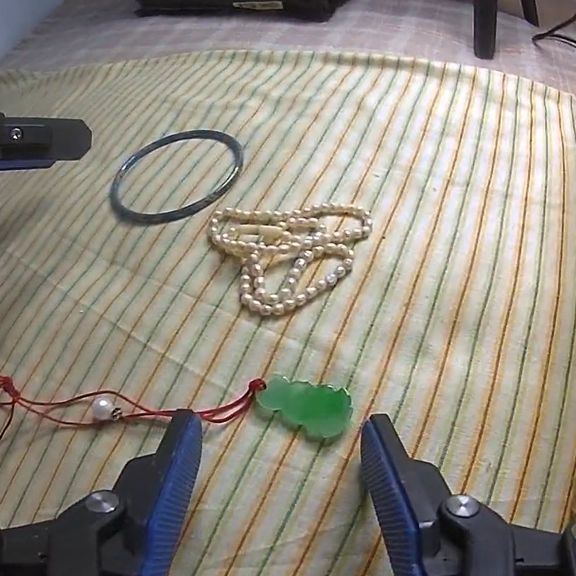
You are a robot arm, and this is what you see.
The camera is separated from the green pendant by 137 mm.
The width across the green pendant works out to 15 mm.
